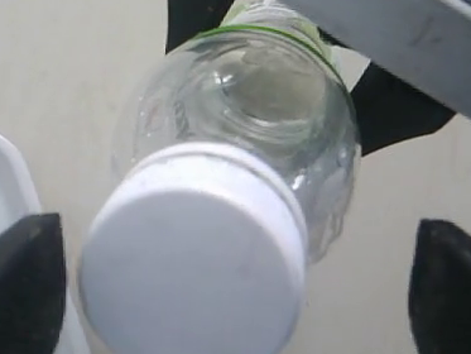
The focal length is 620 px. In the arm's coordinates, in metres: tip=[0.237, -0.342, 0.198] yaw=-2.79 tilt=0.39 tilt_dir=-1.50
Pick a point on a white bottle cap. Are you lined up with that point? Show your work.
White bottle cap: at (193, 280)
Where the gripper would land: (247, 263)
Offset right in the image: about -0.011 m
Offset up in the image: about 0.002 m
Image right, in the arm's axes = (cos(yaw), sin(yaw)) = (cos(-2.79), sin(-2.79)) = (-0.939, -0.344)
Image up, in the arm's axes = (-sin(yaw), cos(yaw)) = (0.344, -0.939)
Move = offset right * image right + offset up * image up = -0.011 * (-0.939, -0.344) + 0.002 * (0.344, -0.939) = (0.011, 0.002) m
Goal = tip + move = (0.237, -0.342) + (0.011, 0.002) = (0.248, -0.340) m
Length of the move = sqrt(0.011^2 + 0.002^2) = 0.011 m
Lined up (within 0.02 m)? 0.011 < 0.02, so yes
